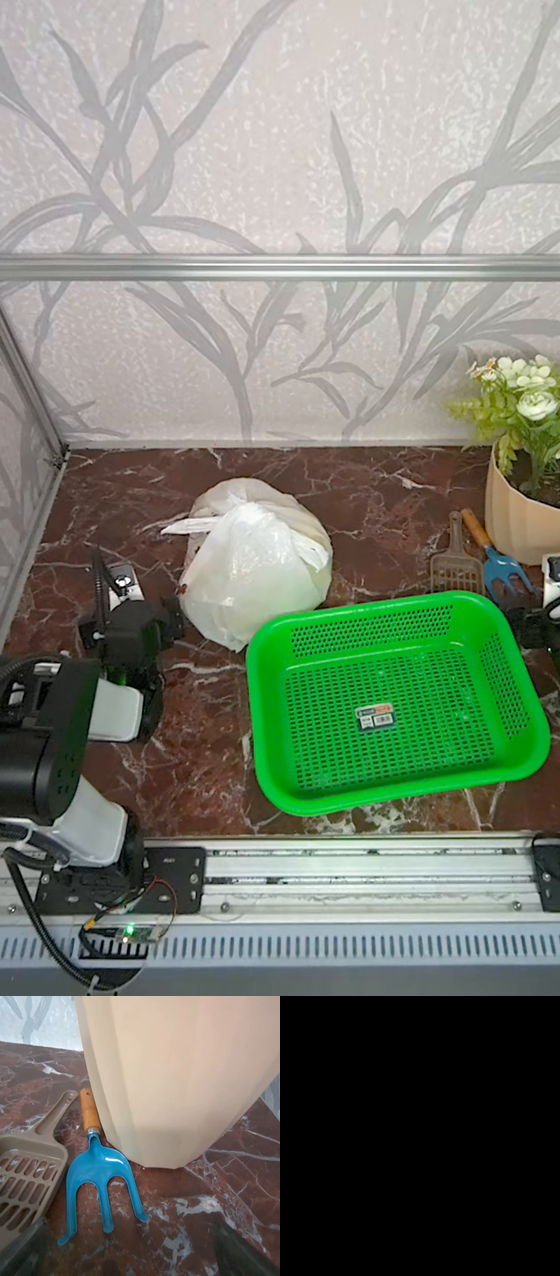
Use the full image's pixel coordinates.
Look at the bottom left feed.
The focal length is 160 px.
Where do I need to move, side to side and up and down, to be pointing at the beige flower pot at pixel [190, 1074]? Give it in inches. Return JSON. Count right and down as positive.
Answer: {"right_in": 1.4, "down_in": -2.9}
Which one is closer to the fingertips here, the brown scoop at pixel [2, 1187] or the blue hand fork at pixel [100, 1169]? Return JSON.
Answer: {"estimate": "blue hand fork"}
Work out how far the beige flower pot at pixel [190, 1074] is from the camera's viewpoint. Give it in inches. Return JSON.
Answer: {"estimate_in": 3.7}
